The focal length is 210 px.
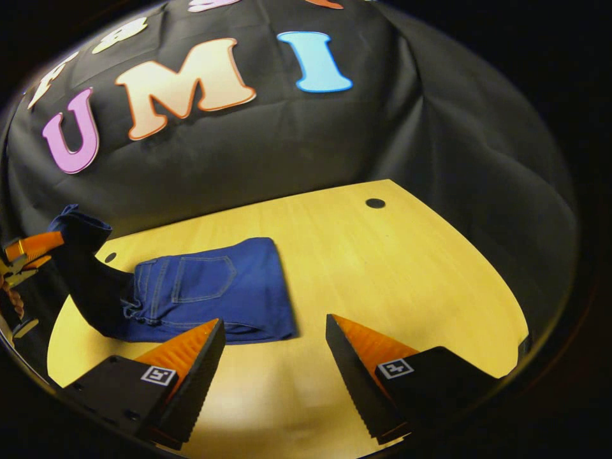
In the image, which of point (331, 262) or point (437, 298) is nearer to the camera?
point (437, 298)

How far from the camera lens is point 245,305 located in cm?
28.9

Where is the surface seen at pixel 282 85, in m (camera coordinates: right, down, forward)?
(-0.043, -0.445, 0.421)

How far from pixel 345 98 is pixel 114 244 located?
102.2 centimetres

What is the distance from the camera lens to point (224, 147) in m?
0.491

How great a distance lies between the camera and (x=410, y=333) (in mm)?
241

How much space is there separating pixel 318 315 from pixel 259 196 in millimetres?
446

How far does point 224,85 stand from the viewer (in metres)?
0.377

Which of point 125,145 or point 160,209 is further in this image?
point 160,209

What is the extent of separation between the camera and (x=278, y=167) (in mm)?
569

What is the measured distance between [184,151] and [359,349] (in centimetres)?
61.2

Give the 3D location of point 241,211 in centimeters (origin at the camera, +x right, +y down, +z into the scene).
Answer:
(-19.3, -6.1, 59.7)

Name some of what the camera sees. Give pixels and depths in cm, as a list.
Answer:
- jeans (209, 293): 31.5 cm
- table (375, 268): 36.3 cm

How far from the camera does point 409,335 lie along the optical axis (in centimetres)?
23.9

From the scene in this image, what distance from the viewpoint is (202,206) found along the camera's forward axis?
0.580 m

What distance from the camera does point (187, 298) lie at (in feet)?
0.996

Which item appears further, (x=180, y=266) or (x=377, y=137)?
(x=377, y=137)

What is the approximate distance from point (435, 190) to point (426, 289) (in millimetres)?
597
